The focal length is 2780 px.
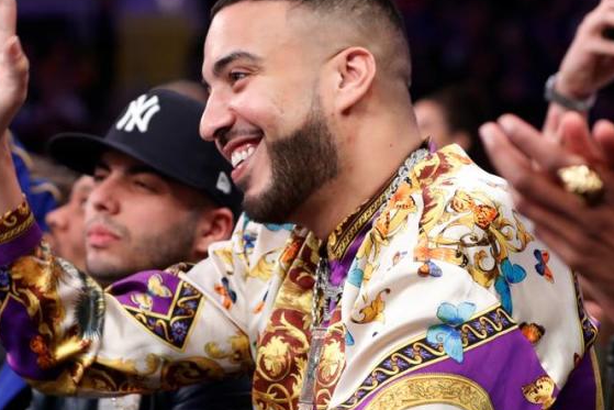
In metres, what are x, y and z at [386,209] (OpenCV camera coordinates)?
(0.12, 0.01, 4.12)

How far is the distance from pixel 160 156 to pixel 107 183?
20 cm

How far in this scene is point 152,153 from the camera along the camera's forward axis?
5.45m

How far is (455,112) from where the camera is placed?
8.35m

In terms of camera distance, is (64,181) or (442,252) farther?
(64,181)

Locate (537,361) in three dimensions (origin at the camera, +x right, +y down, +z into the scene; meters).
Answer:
(0.31, 0.21, 3.72)

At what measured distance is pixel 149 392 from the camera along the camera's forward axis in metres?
4.72

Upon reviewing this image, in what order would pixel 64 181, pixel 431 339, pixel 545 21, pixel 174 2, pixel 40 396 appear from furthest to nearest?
pixel 174 2 → pixel 545 21 → pixel 64 181 → pixel 40 396 → pixel 431 339

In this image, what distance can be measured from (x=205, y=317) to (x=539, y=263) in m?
0.88

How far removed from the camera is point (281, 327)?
4.39 meters

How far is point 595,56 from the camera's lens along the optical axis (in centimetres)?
620

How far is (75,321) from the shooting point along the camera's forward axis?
4.45 m

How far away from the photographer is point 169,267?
5.37 metres

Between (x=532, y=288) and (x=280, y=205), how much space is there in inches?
21.8

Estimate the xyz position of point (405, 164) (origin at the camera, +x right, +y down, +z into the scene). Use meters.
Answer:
(0.15, -0.06, 4.25)

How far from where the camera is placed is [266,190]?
4.23 meters

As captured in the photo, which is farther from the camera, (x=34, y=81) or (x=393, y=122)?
(x=34, y=81)

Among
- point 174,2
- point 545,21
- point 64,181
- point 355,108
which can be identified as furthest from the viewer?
point 174,2

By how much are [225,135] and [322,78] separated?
0.62 ft

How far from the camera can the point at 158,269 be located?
538cm

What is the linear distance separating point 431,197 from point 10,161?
0.72 m

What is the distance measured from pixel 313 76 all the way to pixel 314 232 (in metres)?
0.27

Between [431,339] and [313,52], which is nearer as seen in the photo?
[431,339]
